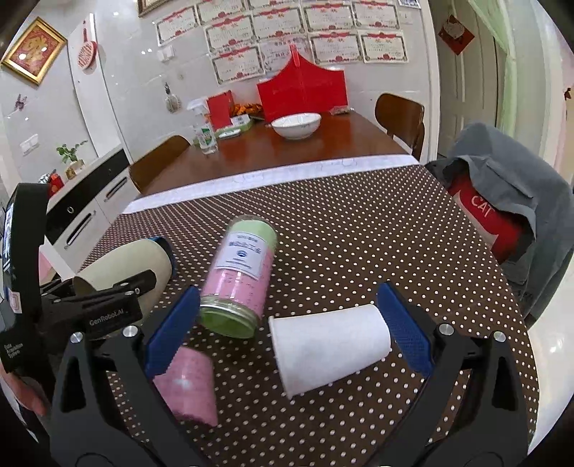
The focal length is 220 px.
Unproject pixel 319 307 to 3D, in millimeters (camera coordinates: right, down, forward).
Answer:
(33, 93, 228)

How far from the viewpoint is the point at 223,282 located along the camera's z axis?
0.643 feet

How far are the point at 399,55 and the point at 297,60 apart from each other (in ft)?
2.10

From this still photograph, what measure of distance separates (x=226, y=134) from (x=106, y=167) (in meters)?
0.95

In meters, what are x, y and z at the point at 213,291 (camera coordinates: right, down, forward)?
(-0.069, 0.064, 0.189)

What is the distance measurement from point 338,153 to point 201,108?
551mm

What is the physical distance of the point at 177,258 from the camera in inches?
13.31

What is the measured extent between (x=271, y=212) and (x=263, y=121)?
81.2cm

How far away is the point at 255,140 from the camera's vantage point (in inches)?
30.66

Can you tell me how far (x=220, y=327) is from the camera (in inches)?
7.95

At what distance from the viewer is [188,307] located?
0.312ft

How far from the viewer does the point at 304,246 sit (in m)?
0.31

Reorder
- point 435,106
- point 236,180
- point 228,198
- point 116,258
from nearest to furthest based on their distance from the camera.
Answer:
point 116,258, point 228,198, point 236,180, point 435,106

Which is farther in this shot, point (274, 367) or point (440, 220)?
point (440, 220)

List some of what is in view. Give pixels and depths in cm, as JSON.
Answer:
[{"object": "pink cup", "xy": [190, 384], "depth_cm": 13.3}, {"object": "pink-and-green jar", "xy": [240, 277], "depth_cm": 20.3}, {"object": "white paper cup", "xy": [330, 348], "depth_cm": 13.7}]

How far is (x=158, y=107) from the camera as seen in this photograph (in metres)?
1.10

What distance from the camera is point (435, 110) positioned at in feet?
3.46

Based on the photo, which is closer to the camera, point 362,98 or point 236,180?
point 236,180
